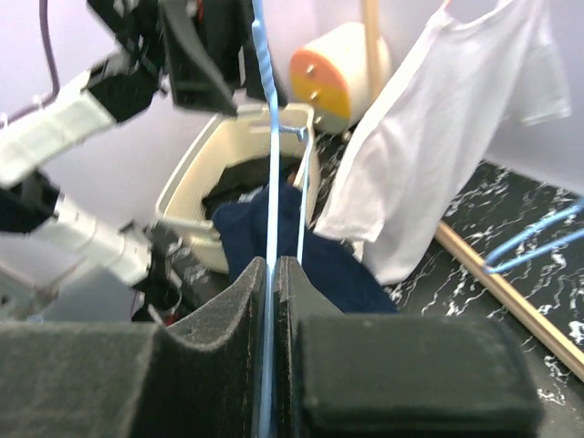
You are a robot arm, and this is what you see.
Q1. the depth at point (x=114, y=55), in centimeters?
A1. 44.3 centimeters, roughly.

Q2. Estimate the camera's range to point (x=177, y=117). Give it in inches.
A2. I'd say 36.1 inches.

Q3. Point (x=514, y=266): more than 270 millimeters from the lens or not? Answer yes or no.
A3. Yes

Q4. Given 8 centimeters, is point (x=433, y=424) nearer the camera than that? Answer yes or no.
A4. Yes

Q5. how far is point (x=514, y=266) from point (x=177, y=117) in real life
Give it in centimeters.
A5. Looks like 83.2 centimeters.

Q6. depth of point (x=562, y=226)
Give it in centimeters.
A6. Maybe 69.8 centimeters.

